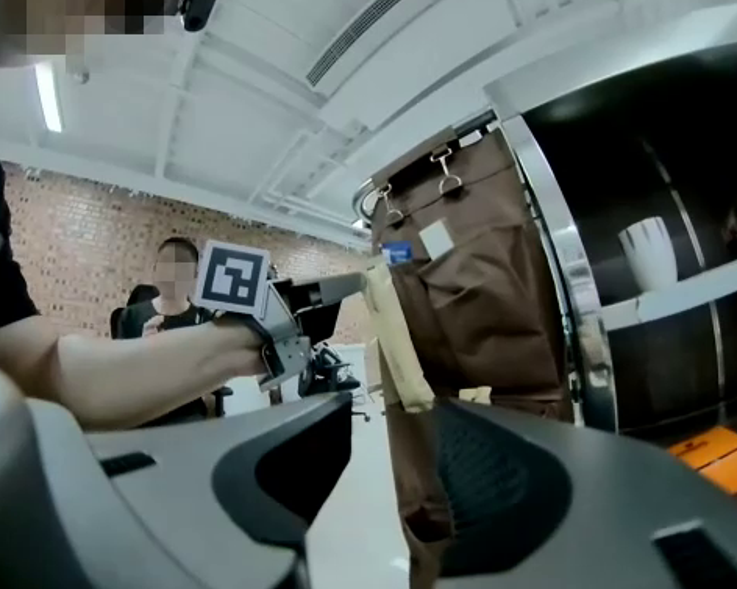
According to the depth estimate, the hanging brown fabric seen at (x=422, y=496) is 0.29 meters from the camera.
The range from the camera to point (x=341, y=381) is 2.07 meters.
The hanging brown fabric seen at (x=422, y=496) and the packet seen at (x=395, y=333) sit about 0.26 meters from each other.
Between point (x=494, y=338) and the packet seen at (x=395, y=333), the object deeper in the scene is the packet seen at (x=395, y=333).
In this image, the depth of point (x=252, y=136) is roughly 1.91 meters.
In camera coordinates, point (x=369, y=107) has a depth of 1.57 meters.
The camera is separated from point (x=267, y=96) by 1.56 meters.
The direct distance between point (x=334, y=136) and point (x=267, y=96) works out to 0.74 meters.
